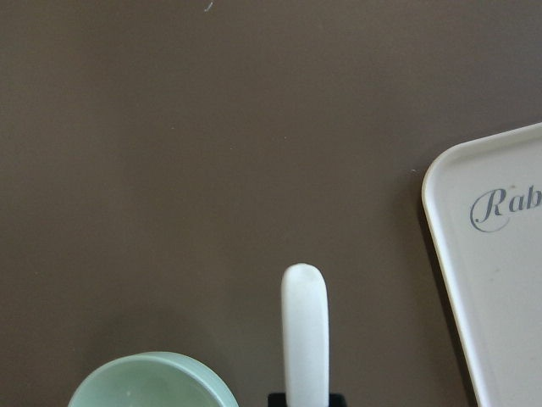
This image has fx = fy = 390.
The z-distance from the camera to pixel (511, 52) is 26.8 cm.
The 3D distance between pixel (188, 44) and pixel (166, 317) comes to 22.2 cm.
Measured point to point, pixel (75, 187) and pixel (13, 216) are 6.8 cm apart.
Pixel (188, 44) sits 31.9 cm from the camera.
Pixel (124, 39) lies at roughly 33.1 cm from the camera.
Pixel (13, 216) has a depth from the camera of 35.1 cm.
